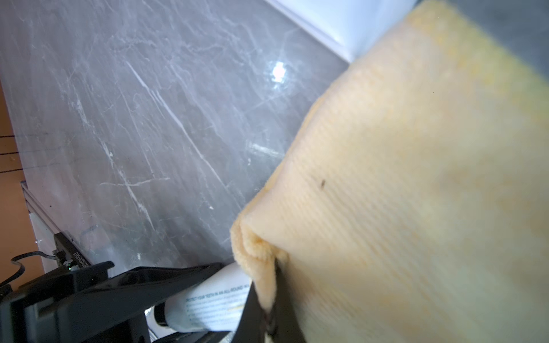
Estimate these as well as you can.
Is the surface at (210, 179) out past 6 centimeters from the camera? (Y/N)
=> Y
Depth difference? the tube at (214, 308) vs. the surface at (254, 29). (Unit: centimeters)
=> 2.0 centimeters
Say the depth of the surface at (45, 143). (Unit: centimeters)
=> 29.9 centimeters
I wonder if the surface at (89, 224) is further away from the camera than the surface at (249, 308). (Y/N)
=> Y
